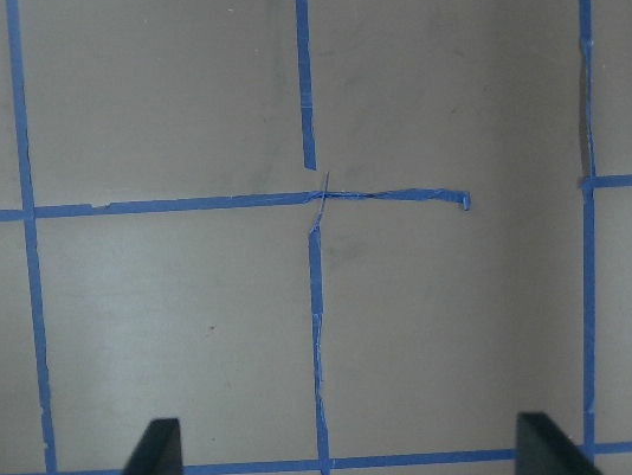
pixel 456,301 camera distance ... 49 centimetres.
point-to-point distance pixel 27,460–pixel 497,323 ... 44 centimetres.
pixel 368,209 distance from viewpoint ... 48 centimetres.
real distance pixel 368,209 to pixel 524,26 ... 20 centimetres.
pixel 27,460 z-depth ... 49 centimetres.
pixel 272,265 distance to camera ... 48 centimetres.
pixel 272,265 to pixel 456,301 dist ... 16 centimetres.
